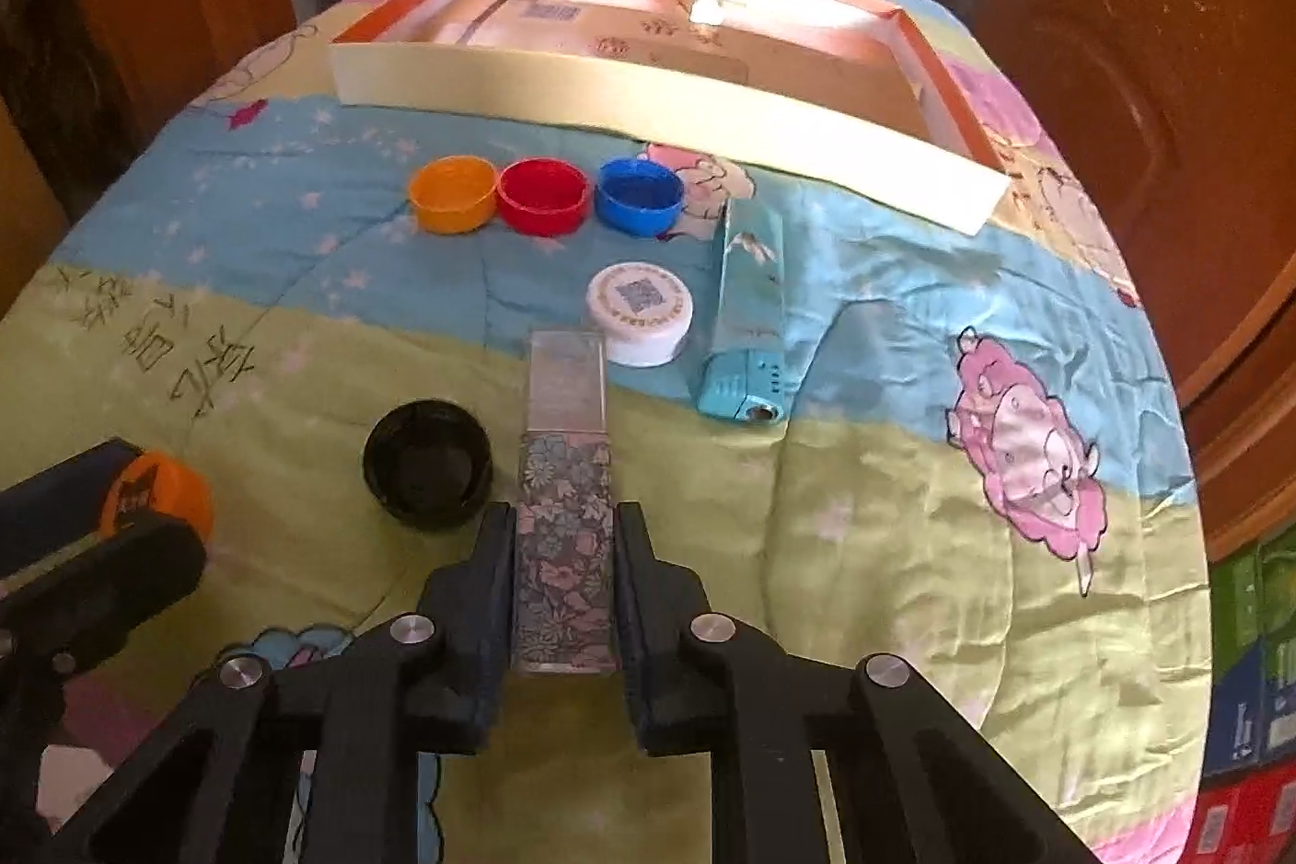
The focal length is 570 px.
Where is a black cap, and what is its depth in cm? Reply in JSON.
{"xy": [429, 463], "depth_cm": 12.9}
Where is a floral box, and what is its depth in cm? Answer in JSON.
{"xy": [565, 553], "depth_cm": 10.7}
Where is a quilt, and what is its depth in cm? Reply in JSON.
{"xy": [855, 479], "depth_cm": 13.4}
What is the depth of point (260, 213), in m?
0.188
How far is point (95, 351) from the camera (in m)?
0.149
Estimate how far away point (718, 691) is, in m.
0.070
